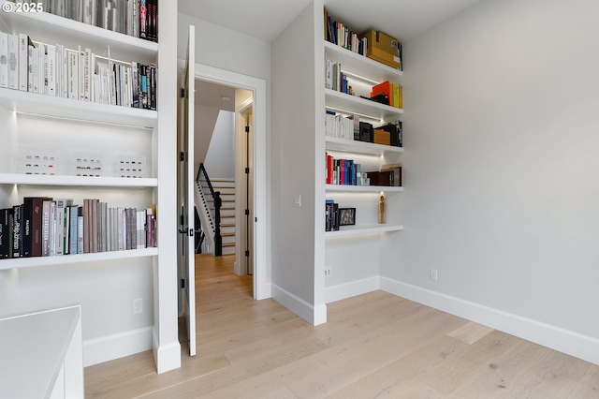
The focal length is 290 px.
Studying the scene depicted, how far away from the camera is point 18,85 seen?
157 cm

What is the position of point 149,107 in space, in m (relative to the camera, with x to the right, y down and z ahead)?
(-1.01, -0.62, 1.93)

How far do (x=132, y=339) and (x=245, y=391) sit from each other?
40.3 inches

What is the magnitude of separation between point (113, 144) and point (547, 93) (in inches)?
133

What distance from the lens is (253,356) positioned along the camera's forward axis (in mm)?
2123

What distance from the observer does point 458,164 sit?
2873 millimetres

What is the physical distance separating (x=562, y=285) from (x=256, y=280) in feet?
9.14

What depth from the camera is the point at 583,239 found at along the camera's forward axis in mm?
2127

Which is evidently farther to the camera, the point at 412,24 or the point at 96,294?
the point at 412,24

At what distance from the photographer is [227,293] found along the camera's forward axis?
11.5 ft

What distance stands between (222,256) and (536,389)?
4955 mm

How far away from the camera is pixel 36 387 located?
0.70 m

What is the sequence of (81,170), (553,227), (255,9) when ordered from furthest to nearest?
(255,9)
(553,227)
(81,170)

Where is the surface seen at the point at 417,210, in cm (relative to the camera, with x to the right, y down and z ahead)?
(135, 12, 325)

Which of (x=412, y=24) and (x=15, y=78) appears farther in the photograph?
(x=412, y=24)

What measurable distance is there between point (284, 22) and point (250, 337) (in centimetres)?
306

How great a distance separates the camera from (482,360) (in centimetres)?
207

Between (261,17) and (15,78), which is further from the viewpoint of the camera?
(261,17)

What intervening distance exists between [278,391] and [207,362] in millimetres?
609

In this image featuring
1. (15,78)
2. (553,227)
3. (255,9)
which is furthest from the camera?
(255,9)

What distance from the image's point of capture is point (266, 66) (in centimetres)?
336

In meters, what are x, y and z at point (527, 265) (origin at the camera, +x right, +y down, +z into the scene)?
(1.92, 0.56, 2.41)

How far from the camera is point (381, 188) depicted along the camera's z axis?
10.6 feet
